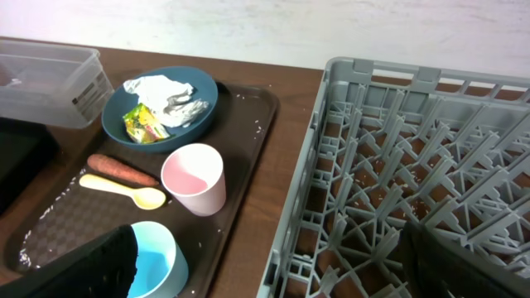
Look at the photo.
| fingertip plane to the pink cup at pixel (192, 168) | 24.9 cm |
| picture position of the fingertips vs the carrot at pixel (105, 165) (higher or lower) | lower |
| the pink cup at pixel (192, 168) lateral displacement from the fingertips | left: 9.7 cm |
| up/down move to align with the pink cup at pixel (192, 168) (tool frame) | down: 10.7 cm |
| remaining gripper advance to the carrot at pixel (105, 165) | 29.5 cm |
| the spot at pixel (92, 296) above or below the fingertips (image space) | below |
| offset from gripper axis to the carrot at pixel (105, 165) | left: 24.8 cm and down: 12.7 cm |
